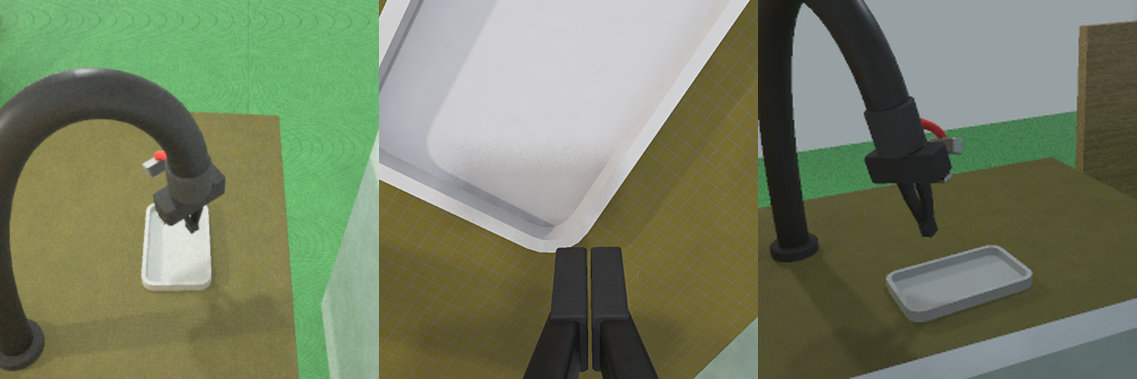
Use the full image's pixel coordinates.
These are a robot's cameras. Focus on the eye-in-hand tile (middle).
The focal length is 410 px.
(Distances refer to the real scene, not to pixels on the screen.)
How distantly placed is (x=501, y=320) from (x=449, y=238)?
67mm

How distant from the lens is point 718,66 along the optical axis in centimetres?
21.8

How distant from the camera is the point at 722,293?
0.278 m

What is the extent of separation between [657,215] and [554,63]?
10.9 cm

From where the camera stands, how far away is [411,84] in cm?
20.3

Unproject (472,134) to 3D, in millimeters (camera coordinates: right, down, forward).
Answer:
(-50, -28, 216)

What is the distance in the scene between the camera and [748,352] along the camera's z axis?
603 millimetres

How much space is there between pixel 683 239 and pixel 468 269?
134 millimetres

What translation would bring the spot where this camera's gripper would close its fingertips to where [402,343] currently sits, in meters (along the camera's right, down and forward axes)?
(-0.111, 0.073, 0.150)

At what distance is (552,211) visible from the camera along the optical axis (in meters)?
0.238

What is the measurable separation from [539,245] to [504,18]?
0.384 feet

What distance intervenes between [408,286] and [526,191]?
93mm

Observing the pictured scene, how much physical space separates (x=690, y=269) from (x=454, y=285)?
150mm

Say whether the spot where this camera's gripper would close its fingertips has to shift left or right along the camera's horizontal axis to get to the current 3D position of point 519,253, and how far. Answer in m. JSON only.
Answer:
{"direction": "left", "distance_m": 0.035}

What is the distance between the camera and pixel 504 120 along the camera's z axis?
8.45 inches

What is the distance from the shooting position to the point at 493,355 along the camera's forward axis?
27.8 cm

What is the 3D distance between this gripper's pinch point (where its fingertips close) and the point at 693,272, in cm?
17.3

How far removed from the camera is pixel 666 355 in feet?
0.968

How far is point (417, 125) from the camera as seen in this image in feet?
0.693

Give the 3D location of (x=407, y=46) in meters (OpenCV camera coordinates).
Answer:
(-0.075, -0.067, 0.197)

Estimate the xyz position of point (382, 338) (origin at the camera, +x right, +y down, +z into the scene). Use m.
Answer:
(-0.116, 0.093, 0.263)
